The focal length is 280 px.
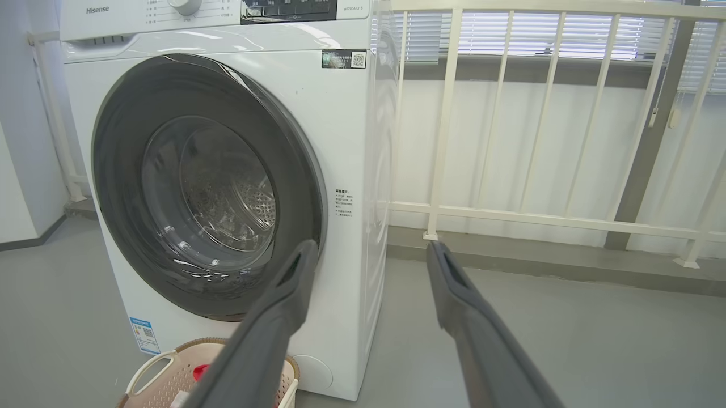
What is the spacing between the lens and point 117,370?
2.337 ft

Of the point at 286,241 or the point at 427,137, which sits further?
the point at 427,137

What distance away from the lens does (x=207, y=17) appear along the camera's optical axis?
0.430 meters

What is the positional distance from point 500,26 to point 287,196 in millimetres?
1222

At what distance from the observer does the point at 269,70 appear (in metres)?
0.433

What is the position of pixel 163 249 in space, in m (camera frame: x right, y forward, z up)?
(-0.418, 0.583, -0.048)

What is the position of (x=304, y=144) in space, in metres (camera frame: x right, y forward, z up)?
(-0.088, 0.431, 0.127)

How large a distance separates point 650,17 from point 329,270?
4.875 feet

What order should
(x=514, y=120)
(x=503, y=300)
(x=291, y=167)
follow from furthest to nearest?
(x=514, y=120)
(x=503, y=300)
(x=291, y=167)

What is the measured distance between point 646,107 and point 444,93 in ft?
2.786

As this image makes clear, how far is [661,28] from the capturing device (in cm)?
101.8

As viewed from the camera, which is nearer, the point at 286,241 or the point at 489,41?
the point at 286,241

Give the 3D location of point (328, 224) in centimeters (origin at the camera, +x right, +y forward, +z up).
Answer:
(-5.9, 49.6, 0.4)

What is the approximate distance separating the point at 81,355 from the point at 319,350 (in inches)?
28.53

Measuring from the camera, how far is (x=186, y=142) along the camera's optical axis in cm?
54.8

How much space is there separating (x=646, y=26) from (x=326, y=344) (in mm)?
1672

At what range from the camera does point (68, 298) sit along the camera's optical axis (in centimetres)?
99.7

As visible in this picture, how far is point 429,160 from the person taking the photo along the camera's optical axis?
1.364m

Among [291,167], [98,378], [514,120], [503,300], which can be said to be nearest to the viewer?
[291,167]

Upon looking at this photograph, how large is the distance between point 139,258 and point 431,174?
119.0 centimetres

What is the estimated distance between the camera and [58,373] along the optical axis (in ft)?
2.263

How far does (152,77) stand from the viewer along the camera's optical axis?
43.7cm

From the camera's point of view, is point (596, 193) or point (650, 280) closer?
point (650, 280)
